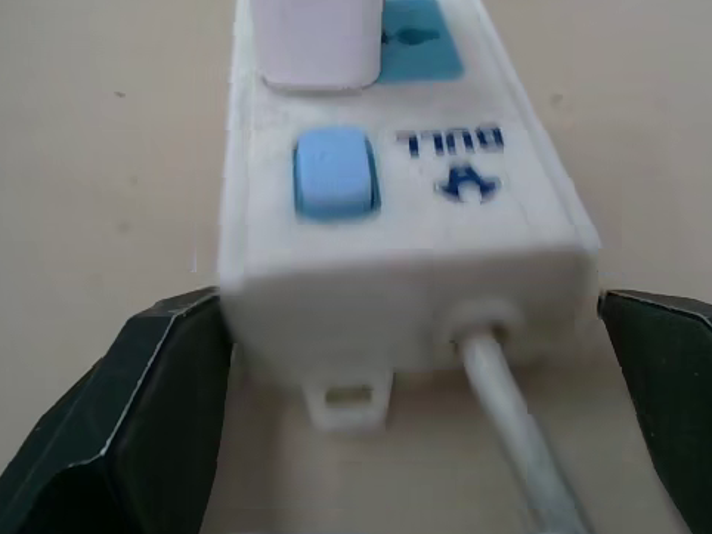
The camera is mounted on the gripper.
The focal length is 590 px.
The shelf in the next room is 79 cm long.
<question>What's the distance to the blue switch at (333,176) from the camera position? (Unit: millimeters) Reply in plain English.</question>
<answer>The image puts the blue switch at (333,176) at a depth of 88 mm.</answer>
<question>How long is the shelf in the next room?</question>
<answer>79 cm</answer>
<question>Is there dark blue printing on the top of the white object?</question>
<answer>Yes, there is dark blue lettering and a logo on it.</answer>
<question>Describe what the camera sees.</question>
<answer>A white power strip with a blue switch lies on a plain beige surface, with dark gripper fingers on either side of it. Something pale is plugged in or resting at its far end, and a light-coloured cord runs out of the near end. The strip also has dark blue lettering and a small logo on top.</answer>
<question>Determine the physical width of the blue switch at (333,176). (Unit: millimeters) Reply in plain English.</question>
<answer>To fit around the blue switch at (333,176), the fingers should spread 13 mm.</answer>
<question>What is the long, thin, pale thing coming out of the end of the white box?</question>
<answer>A power cord</answer>
